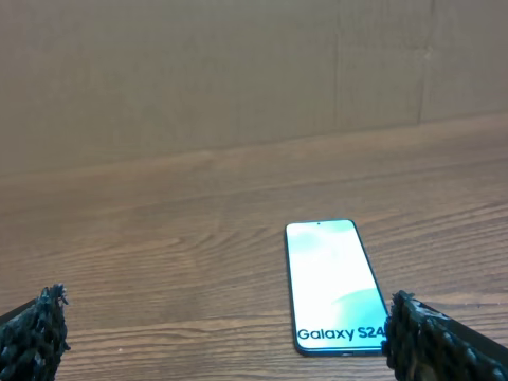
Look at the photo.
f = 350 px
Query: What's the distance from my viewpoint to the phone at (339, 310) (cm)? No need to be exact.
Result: 28cm
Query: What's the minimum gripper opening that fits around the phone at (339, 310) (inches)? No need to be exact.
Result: 3in
